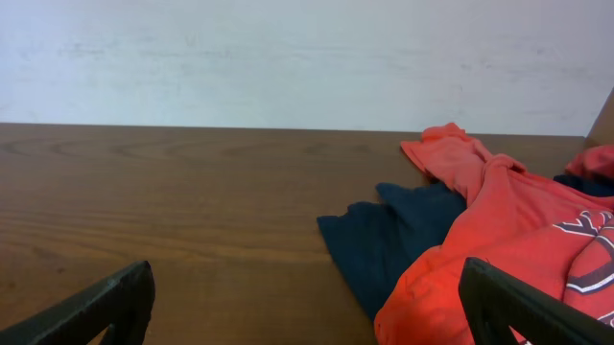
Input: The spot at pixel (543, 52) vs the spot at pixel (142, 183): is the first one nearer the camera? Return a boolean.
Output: false
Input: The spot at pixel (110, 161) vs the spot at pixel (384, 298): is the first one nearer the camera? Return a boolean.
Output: false
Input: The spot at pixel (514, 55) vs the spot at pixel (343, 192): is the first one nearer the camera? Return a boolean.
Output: false
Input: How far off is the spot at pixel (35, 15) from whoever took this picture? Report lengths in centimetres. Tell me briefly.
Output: Roughly 52.3 centimeters from the viewpoint.
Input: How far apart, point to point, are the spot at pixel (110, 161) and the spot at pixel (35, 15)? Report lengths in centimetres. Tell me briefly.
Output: Estimated: 29.0 centimeters.
